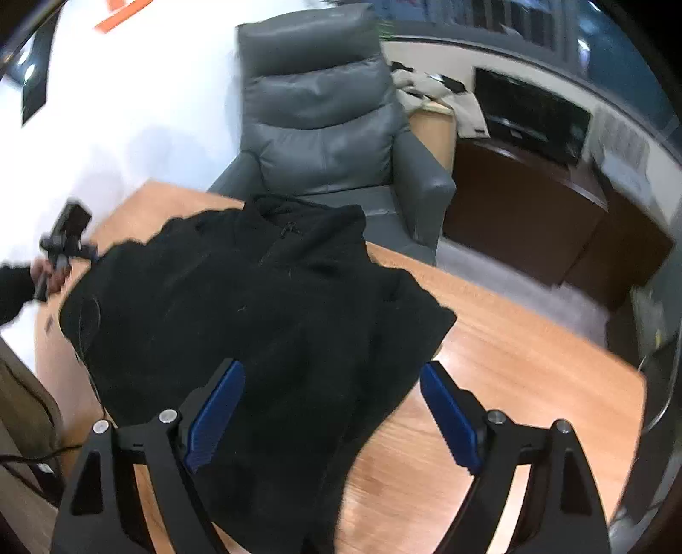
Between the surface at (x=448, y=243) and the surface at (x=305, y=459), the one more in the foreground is the surface at (x=305, y=459).
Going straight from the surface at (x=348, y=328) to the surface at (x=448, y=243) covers 122cm.
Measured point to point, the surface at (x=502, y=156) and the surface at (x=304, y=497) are 117cm apart.
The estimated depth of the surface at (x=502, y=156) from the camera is 79cm.
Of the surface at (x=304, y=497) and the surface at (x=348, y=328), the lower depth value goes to the surface at (x=304, y=497).
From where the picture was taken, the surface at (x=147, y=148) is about 66cm away.
